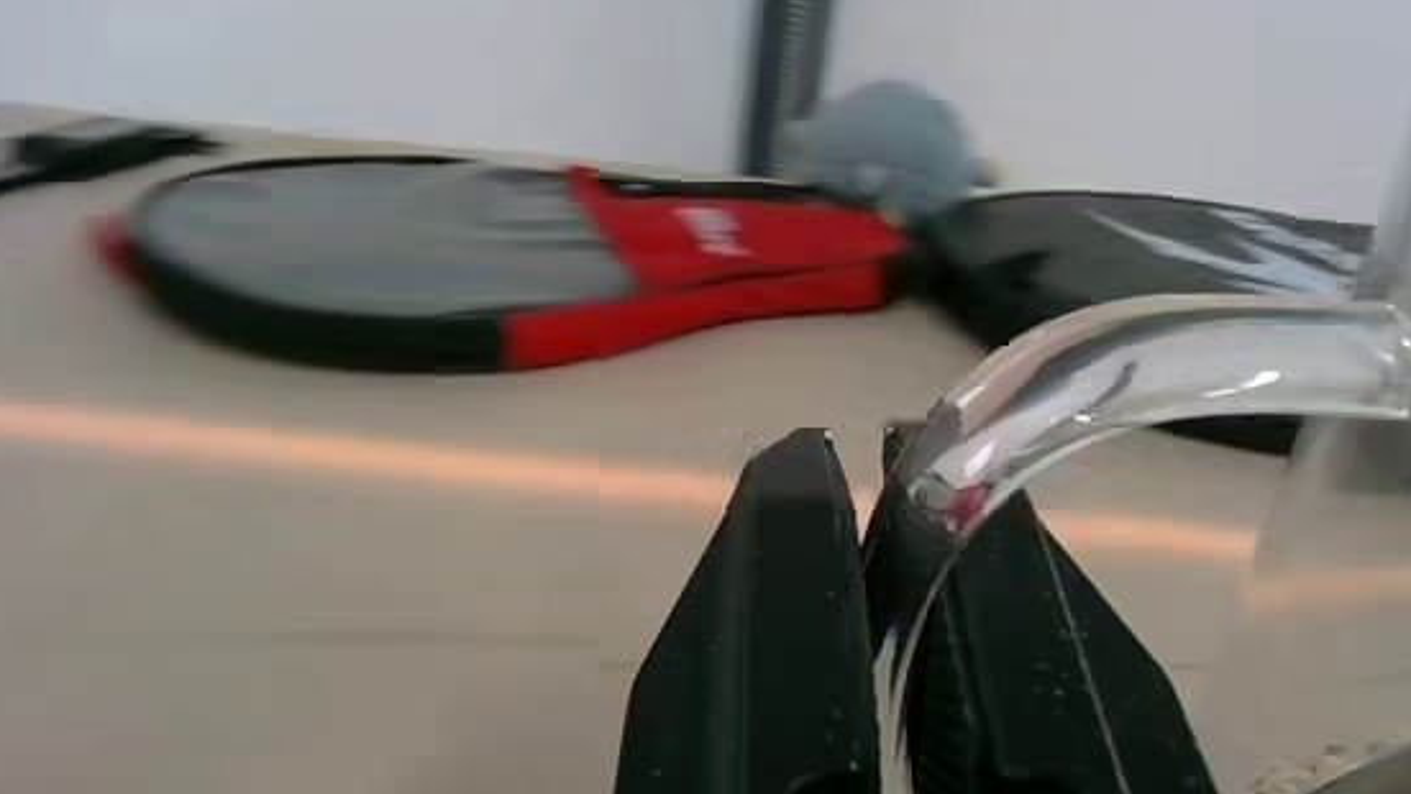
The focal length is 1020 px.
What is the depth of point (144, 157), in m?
0.438
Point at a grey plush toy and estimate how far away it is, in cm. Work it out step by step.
Pixel: (884, 144)
Opposite edges: (826, 188), (956, 117)
Size in pixels = √((956 − 826)² + (188 − 117)²) = 148 px
Real size ≈ 6.3 cm
Distance = focal length × real size / size in pixels = 1020 × 6.3 / 148 = 43.4 cm
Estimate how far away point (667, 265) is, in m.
0.340
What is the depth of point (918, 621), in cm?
7.1
